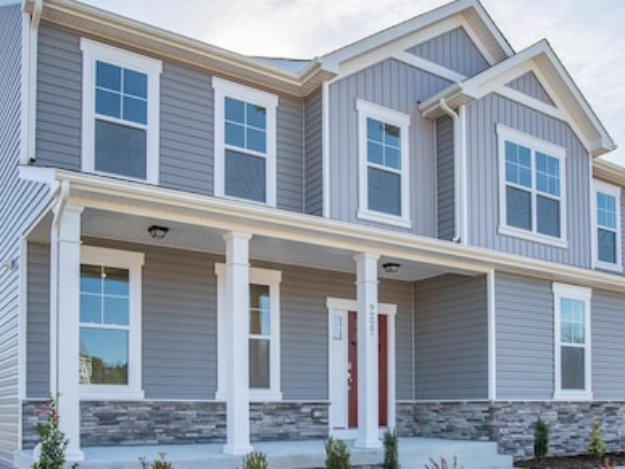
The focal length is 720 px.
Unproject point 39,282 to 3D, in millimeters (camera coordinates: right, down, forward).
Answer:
(-3233, 579, 8658)

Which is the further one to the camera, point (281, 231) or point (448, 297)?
point (448, 297)

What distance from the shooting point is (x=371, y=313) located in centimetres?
932

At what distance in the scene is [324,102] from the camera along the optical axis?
10.6 meters

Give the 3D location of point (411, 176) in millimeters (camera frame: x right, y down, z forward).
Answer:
(1564, -908, 11389)

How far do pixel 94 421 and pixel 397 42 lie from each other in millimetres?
7205

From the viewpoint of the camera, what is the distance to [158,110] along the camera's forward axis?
31.8ft

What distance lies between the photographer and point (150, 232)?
880 centimetres

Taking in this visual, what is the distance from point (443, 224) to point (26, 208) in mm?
6120

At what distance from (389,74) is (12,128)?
553cm

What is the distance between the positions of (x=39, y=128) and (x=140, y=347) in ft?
9.65

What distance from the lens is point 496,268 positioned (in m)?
11.0

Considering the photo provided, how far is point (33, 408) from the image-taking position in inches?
325

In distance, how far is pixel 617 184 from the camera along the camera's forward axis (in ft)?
48.2

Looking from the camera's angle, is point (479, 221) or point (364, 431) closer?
point (364, 431)

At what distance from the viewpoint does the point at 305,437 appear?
34.3 feet

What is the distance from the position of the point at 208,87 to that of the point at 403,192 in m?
3.33

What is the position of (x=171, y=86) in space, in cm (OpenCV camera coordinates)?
(-188, -198, 989)

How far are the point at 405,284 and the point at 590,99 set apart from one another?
4.87 m

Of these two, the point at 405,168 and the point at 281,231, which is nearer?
the point at 281,231

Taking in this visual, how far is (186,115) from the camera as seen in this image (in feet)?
32.6
